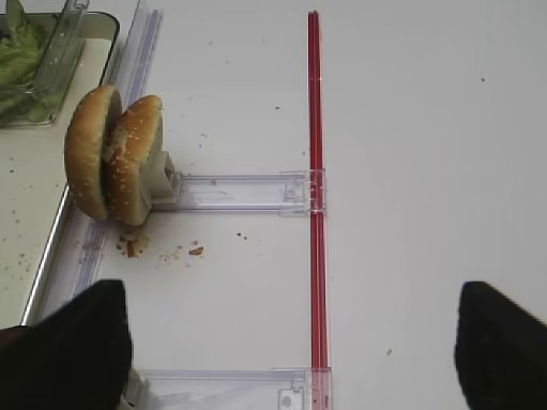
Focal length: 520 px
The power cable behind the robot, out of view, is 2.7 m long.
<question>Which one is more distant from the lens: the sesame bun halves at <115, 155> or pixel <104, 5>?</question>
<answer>pixel <104, 5></answer>
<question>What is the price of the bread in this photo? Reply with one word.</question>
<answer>Unknown</answer>
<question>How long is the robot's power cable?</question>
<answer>The power cable is 2.7 m long.</answer>
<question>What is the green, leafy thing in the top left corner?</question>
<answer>It looks like lettuce.</answer>
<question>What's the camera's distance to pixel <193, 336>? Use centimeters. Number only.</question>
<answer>34.8</answer>
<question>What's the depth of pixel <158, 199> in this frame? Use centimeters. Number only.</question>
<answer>39.7</answer>
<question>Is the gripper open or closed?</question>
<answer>The gripper is open.</answer>
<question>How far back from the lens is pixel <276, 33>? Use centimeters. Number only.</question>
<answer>51.7</answer>
